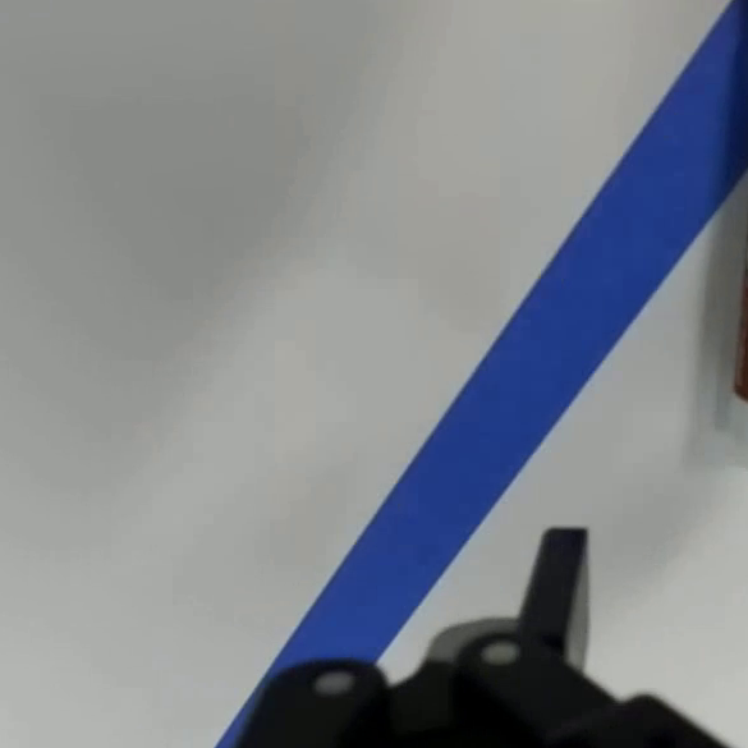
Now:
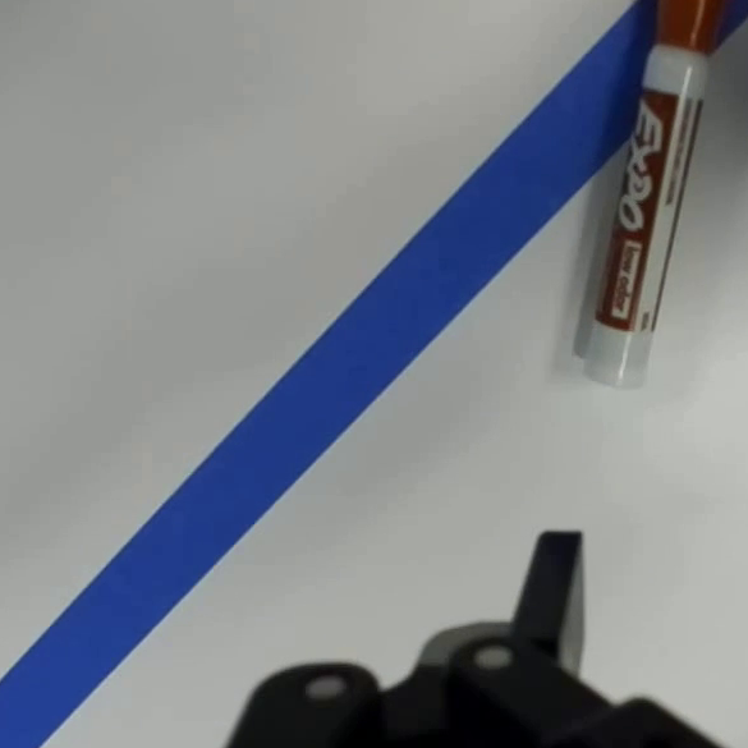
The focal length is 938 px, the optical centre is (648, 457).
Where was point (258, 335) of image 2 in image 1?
[354, 454]
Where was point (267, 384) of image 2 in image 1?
[372, 505]
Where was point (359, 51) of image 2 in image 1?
[415, 117]
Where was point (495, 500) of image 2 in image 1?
[641, 603]
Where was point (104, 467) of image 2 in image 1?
[219, 609]
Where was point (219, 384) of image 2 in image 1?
[320, 511]
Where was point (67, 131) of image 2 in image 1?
[116, 263]
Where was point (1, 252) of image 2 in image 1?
[76, 402]
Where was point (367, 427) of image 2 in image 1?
[487, 539]
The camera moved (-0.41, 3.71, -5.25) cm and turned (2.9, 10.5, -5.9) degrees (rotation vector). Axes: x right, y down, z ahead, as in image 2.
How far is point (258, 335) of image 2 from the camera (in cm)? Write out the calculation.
In image 1: (354, 454)
Lens distortion: small
Corrected for the turn = (354, 454) rotated by (-2.9, -10.5, 5.9) degrees = (151, 461)
Parallax in y = 461 - 335 = 126 px
Pixels from centre = 461 - 457 = 4 px
Depth = (focal length × move down - pixels from centre × move ahead) / parallax = (938 × 3.71 - 4 × (-5.25)) / 126 = (3479.98 - (-21)) / 126 = 3500.98 / 126 = 27.8 cm
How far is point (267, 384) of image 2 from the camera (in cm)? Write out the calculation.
In image 1: (372, 505)
Lens distortion: small
Corrected for the turn = (372, 505) rotated by (-2.9, -10.5, 5.9) degrees = (165, 518)
Parallax in y = 518 - 384 = 134 px
Pixels from centre = 518 - 457 = 61 px
Depth = (focal length × move down - pixels from centre × move ahead) / parallax = (938 × 3.71 - 61 × (-5.25)) / 134 = (3479.98 - (-320.25)) / 134 = 3800.23 / 134 = 28.4 cm
